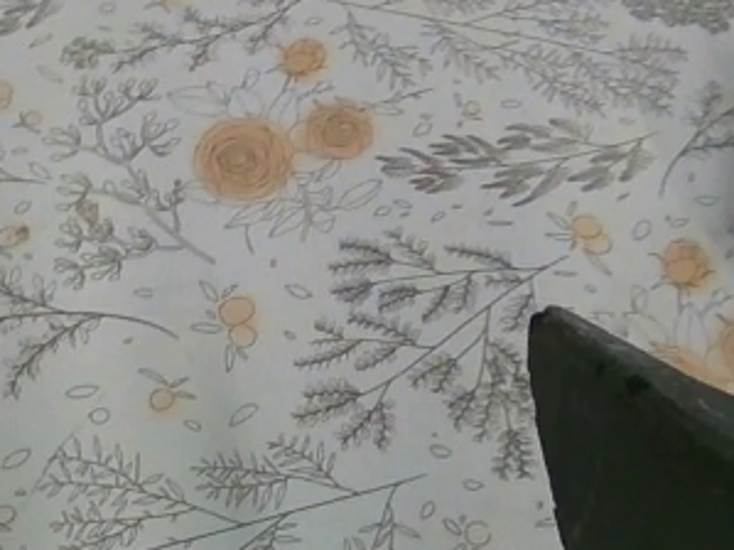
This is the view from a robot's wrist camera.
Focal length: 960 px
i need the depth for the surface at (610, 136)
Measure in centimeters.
Roughly 39.9 cm.
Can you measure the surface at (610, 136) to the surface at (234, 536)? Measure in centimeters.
Somewhere around 21.7 cm.
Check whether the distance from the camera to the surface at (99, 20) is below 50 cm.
yes
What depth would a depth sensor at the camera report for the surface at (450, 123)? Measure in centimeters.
It's roughly 39.5 cm from the lens.
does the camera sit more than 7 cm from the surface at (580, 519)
yes
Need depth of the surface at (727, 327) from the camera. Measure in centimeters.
Approximately 36.9 cm.
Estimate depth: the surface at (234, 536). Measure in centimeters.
32.2 cm.
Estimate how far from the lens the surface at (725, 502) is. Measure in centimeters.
9.2 cm or so.
